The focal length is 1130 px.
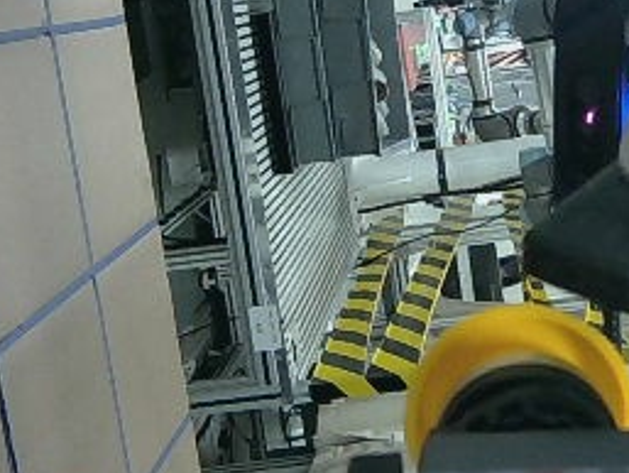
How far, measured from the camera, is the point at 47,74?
1084 millimetres

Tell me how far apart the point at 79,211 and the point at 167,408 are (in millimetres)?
311

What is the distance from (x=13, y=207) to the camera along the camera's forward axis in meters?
0.99

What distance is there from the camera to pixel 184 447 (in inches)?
55.07

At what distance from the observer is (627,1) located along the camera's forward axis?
0.992 feet

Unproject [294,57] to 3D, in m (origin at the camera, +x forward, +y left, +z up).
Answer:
(2.134, 0.038, 0.336)

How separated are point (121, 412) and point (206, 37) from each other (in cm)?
87.3

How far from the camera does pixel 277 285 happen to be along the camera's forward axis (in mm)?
2040

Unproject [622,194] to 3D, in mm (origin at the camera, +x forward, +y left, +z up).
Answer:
(183, -51, 7)

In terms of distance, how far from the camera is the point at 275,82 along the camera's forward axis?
2137 mm

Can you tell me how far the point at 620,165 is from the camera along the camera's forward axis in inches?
7.34

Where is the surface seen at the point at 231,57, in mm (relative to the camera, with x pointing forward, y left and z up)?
(1915, 140, 300)

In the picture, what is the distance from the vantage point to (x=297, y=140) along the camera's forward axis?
2.14 meters

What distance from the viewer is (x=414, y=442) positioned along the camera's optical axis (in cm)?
19.1
